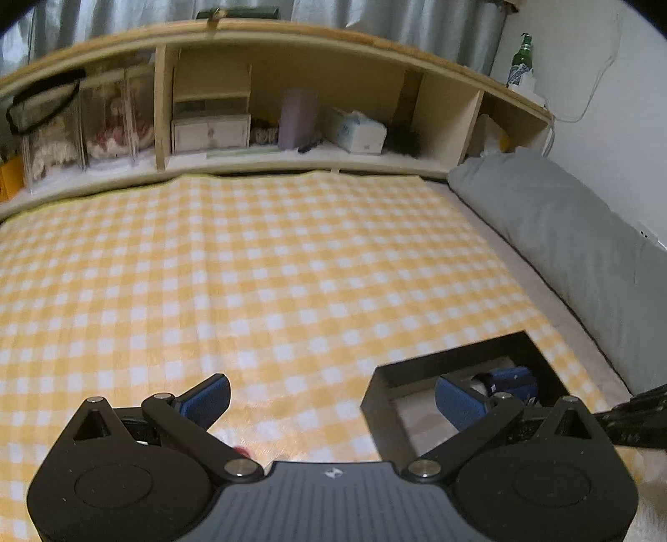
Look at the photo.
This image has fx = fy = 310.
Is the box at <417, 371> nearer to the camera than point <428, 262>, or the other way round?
The box at <417, 371> is nearer.
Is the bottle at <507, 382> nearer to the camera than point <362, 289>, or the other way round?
The bottle at <507, 382> is nearer.
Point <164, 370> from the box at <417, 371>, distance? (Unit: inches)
Around 9.6 inches.
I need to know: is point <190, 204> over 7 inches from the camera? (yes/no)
Yes
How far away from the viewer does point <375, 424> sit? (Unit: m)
Looks like 0.258 meters.
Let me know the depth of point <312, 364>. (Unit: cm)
Maybe 31.4 centimeters.
